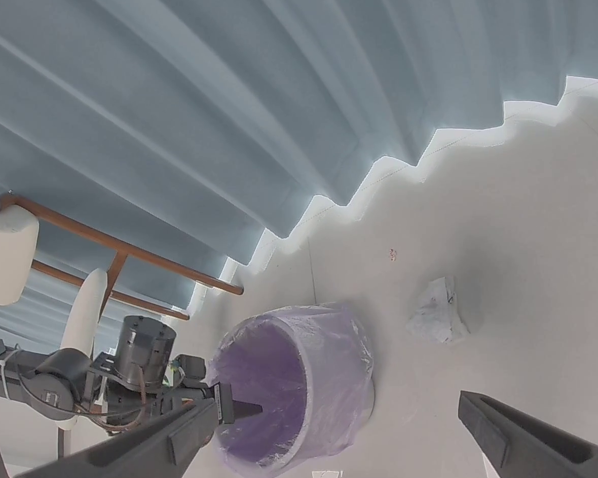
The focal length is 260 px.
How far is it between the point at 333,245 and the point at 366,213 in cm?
12.5

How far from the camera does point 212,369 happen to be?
0.41 m

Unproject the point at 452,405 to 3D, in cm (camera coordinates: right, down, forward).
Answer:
(25.7, 28.2, 34.1)

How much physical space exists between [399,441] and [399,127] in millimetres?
648

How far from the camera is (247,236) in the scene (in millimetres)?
850

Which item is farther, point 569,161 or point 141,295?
point 141,295

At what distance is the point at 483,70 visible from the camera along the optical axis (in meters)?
0.41

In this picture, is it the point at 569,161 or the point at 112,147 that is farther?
the point at 112,147

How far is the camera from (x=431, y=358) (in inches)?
15.99

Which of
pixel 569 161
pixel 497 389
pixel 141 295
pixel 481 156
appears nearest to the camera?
pixel 497 389

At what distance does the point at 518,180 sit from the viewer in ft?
1.47

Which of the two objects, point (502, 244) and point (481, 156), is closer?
point (502, 244)

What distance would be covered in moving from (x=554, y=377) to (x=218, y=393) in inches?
19.79

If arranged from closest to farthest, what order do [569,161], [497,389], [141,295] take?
1. [497,389]
2. [569,161]
3. [141,295]

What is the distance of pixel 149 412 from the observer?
22.4cm

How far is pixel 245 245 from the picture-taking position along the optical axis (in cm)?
85.9

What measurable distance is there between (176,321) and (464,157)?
124.1 centimetres

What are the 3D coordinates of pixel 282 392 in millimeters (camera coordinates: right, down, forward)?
(-39, 287, 445)

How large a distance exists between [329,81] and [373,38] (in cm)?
14.3

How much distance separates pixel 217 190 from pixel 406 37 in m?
0.54

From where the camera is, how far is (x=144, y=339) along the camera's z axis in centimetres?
23.3

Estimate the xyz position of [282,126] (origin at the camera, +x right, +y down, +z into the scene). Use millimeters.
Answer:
(-36, -224, 514)

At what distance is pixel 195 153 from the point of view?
1.855ft
